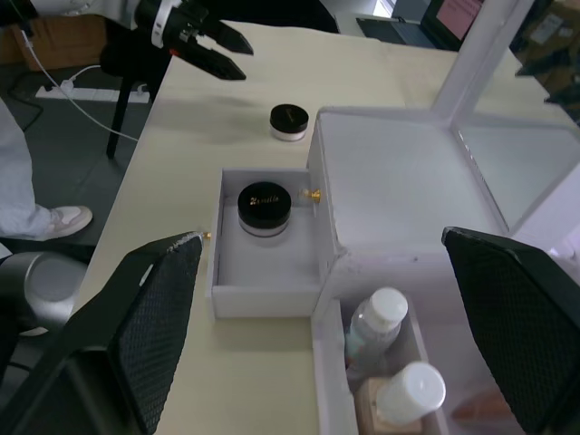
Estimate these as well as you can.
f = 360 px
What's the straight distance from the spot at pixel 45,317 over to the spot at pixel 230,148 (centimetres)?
29.2 centimetres
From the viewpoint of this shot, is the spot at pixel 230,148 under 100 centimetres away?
Yes
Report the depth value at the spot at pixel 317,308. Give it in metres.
0.298 metres
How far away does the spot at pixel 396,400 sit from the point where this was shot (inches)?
7.7 inches
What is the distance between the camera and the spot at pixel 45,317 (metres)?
0.396 metres
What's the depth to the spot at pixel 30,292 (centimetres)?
39.3 centimetres
